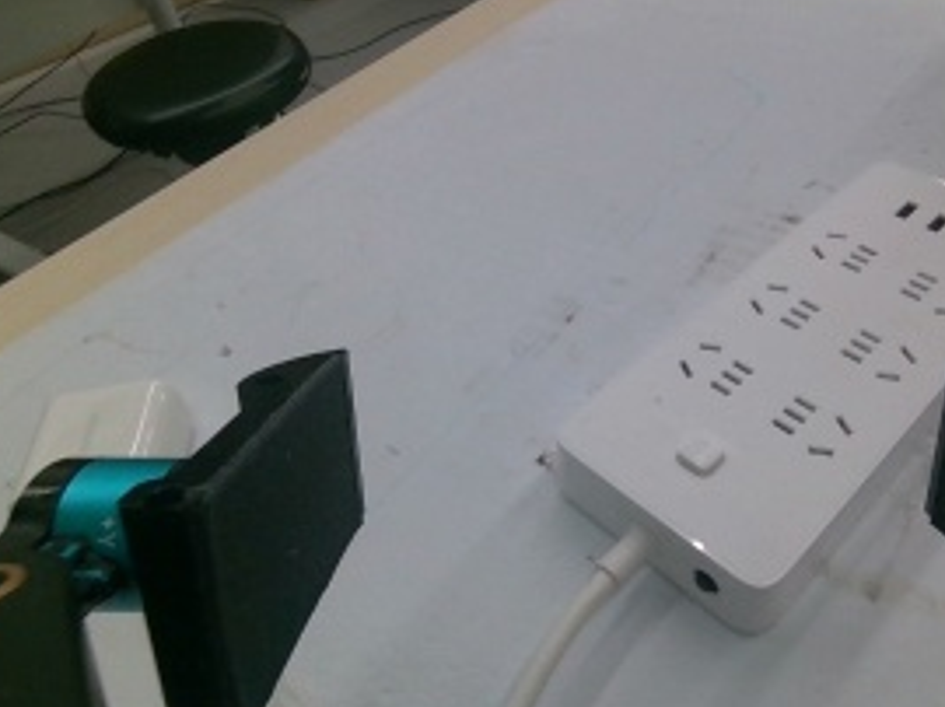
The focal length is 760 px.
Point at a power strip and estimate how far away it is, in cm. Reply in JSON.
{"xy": [722, 449], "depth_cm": 24.3}
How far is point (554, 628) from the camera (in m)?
0.23
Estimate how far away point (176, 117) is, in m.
0.99
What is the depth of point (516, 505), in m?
0.27
